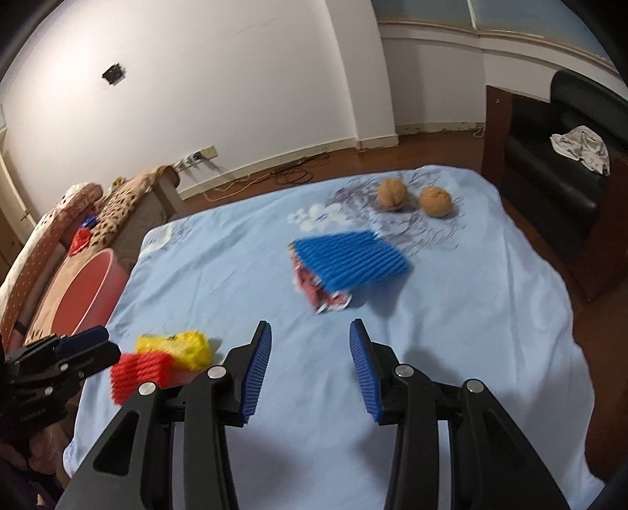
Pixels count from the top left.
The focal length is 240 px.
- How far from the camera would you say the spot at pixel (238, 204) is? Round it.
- Its depth is about 33 centimetres.
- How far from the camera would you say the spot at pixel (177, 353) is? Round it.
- Its depth is about 17 centimetres.
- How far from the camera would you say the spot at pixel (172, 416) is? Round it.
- Its depth is about 6 centimetres.
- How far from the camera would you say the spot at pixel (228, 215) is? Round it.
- Its depth is about 32 centimetres.
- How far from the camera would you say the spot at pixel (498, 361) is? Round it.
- Its depth is about 12 centimetres.
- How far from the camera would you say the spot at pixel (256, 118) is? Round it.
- Its depth is about 139 centimetres.
